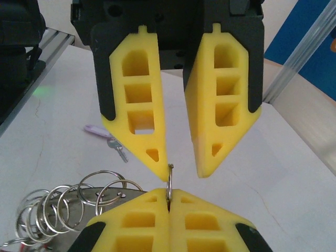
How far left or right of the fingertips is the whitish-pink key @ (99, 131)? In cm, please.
Looks like 11.3 cm to the left.
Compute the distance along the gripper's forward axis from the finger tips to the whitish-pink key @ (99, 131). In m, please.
That'd be 0.226 m.
